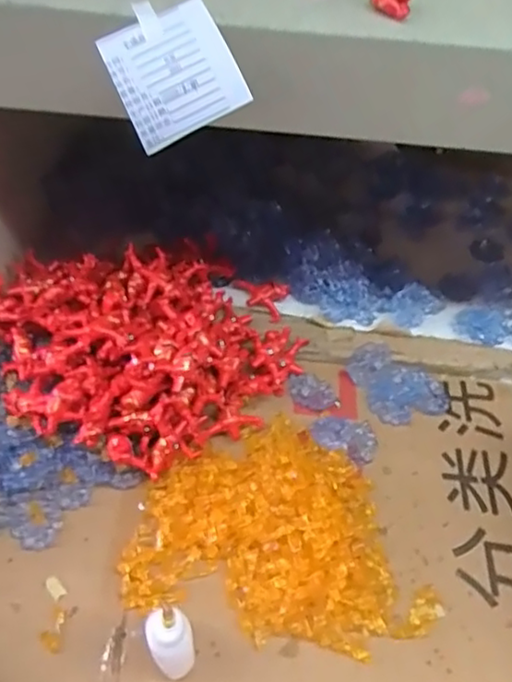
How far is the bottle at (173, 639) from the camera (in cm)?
34.1
